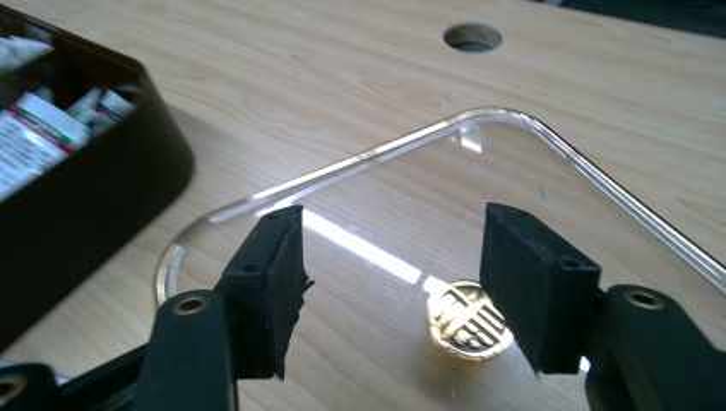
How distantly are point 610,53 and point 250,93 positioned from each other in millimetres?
290

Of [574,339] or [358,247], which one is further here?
[358,247]

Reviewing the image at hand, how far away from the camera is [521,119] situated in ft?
0.84

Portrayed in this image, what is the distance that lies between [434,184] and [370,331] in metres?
0.10

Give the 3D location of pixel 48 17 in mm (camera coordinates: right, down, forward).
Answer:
(-332, -198, 392)

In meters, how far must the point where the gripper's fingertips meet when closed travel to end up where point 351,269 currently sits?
0.09

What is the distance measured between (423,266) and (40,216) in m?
0.18

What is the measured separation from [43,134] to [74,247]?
0.196 ft

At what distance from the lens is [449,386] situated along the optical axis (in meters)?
0.16

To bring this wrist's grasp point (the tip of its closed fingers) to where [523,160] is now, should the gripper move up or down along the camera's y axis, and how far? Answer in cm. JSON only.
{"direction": "up", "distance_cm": 3.5}

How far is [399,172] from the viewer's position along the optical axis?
0.765ft

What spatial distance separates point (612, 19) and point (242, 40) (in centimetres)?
33.3

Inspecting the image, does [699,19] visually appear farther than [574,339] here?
Yes

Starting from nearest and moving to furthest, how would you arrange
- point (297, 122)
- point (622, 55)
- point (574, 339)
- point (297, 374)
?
point (574, 339), point (297, 374), point (297, 122), point (622, 55)

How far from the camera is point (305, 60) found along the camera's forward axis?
315mm

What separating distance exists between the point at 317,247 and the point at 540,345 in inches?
5.62

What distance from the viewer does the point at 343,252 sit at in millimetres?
200

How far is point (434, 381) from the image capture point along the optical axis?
16.0cm

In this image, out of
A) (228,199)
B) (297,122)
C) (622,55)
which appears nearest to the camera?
(228,199)

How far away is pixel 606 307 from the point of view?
0.07m

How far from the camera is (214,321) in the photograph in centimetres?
6.1

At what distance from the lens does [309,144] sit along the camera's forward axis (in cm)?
25.3

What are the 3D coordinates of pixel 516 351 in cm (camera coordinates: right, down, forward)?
(6.9, 6.5, 16.5)

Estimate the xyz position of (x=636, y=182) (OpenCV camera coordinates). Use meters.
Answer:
(0.162, -0.014, 0.219)

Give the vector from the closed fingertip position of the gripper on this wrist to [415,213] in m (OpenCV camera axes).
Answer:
(0.021, -0.002, 0.101)

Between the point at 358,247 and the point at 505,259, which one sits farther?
the point at 358,247

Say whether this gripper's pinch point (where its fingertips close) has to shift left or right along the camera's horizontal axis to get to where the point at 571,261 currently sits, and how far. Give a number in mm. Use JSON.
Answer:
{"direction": "right", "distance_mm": 31}
